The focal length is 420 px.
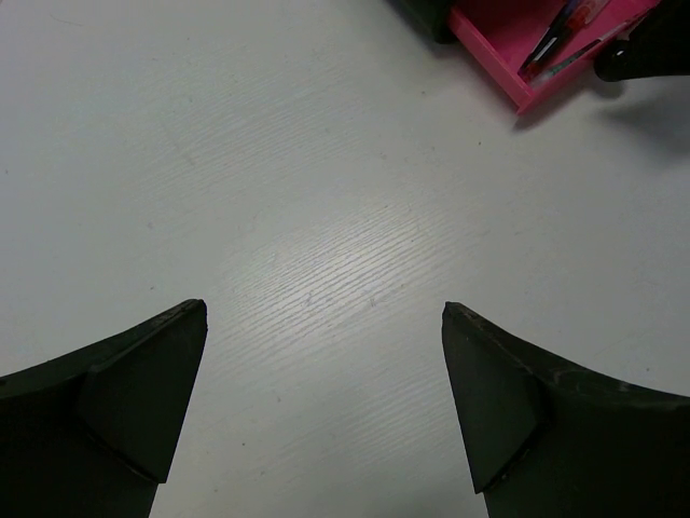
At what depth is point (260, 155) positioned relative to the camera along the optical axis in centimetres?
35.5

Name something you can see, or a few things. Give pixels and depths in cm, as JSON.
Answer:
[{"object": "bare table", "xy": [271, 162], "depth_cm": 35.2}]

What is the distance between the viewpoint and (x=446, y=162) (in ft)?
1.130

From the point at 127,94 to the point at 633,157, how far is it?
17.08 inches

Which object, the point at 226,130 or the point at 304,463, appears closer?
the point at 304,463

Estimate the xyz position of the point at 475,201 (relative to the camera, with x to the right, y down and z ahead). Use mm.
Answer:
(110, -49, 335)

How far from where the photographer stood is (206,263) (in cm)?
33.3

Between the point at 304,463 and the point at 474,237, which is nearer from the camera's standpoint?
the point at 304,463

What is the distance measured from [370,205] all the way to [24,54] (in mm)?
359

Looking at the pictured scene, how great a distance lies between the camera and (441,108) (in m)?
0.357

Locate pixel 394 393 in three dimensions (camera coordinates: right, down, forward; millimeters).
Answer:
(41, 93, 301)

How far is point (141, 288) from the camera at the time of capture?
0.330m

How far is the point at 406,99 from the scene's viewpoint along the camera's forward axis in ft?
1.184

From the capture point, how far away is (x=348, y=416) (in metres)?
0.299

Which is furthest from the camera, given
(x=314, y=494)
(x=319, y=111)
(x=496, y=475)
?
(x=319, y=111)

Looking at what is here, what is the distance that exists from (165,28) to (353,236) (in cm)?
27.1

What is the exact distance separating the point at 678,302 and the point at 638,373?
6.3 centimetres

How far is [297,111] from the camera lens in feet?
1.192
